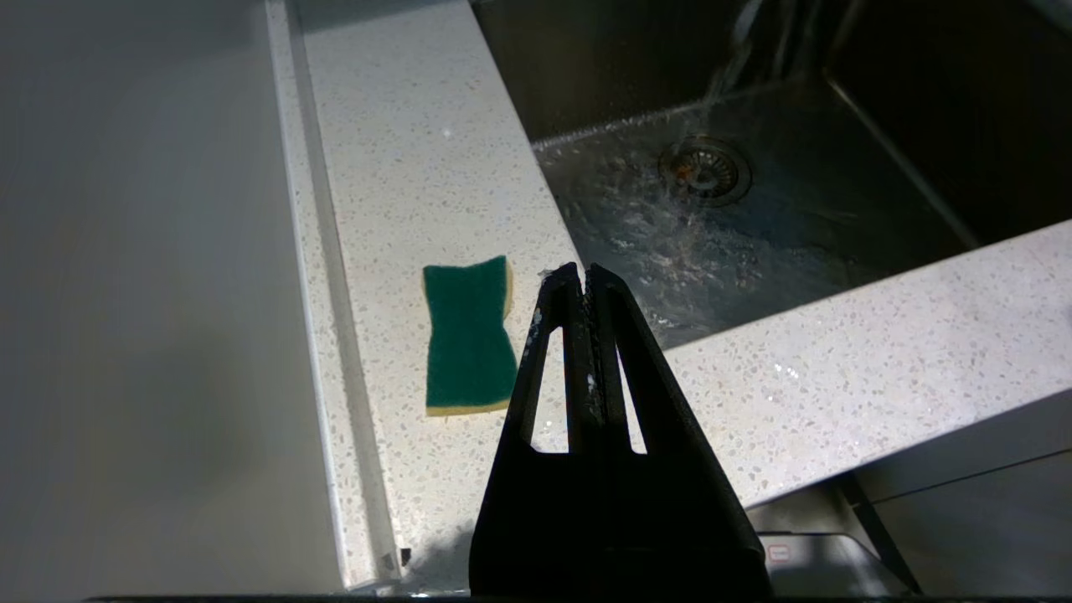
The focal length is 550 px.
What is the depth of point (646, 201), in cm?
67.9
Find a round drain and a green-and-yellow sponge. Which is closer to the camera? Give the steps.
Round drain: at (704, 171), depth ≈ 70.2 cm
Green-and-yellow sponge: at (467, 336), depth ≈ 33.2 cm
Compare the depths: 33.2 < 70.2
Closer to the camera: green-and-yellow sponge
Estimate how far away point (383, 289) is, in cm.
36.3
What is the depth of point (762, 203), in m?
0.680
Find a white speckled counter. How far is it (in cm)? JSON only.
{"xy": [420, 168], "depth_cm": 41.0}
